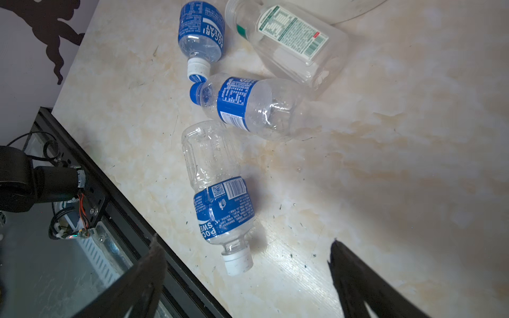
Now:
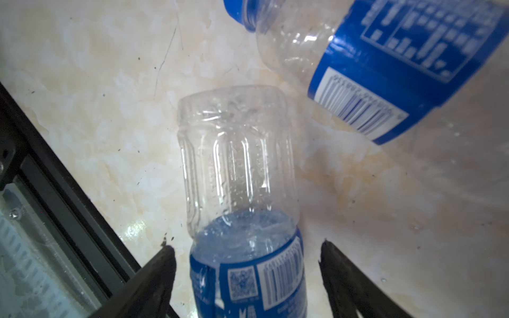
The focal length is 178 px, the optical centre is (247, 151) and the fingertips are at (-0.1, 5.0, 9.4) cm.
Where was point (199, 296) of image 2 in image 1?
[199, 207]
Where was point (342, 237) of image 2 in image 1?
[269, 187]
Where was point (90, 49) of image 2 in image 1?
[141, 136]
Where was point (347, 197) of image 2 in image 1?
[265, 165]
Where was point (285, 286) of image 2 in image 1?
[236, 191]
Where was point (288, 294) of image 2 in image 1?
[238, 194]
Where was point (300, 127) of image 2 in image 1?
[236, 139]
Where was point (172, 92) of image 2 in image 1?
[179, 143]
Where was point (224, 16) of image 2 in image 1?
[194, 104]
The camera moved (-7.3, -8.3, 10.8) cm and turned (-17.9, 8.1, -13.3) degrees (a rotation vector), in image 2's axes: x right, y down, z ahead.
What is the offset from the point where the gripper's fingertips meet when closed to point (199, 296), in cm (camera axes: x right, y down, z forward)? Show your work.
Match in image 1: (199, 207)
Lens distortion: small
Corrected for the turn = (199, 207) rotated by (17.9, -8.1, 13.3) degrees = (168, 136)
Parallax in y = 136 - 296 = -160 px
Pixels from centre = 136 - 151 = -15 px
Depth = (focal length · move down - pixels from centre · move ahead) / parallax = (178 · (-8.3) - (-15) · 10.8) / (-160) = (-1477.4 - (-162)) / (-160) = -1315.4 / (-160) = 8.2 cm
Right of the camera ≈ -2.2 cm
Down from the camera ≈ 6.3 cm
Offset = (right, down, depth) - fingertips = (-2.2, 6.3, 8.2) - (-0.1, 5.0, 9.4) = (-2.1, 1.3, -1.2) cm
Between the fingers? maybe
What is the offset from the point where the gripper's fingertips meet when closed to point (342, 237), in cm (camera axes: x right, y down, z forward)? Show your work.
Match in image 1: (269, 187)
Lens distortion: small
Corrected for the turn = (269, 187) rotated by (17.9, -8.1, 13.3) degrees = (241, 132)
Parallax in y = 132 - 237 = -105 px
Pixels from centre = 132 - 151 = -19 px
Depth = (focal length · move down - pixels from centre · move ahead) / parallax = (178 · (-8.3) - (-19) · 10.8) / (-105) = (-1477.4 - (-205.2)) / (-105) = -1272.2 / (-105) = 12.1 cm
Right of the camera ≈ 6.4 cm
Down from the camera ≈ 5.6 cm
Offset = (right, down, depth) - fingertips = (6.4, 5.6, 12.1) - (-0.1, 5.0, 9.4) = (6.5, 0.6, 2.7) cm
Between the fingers? no
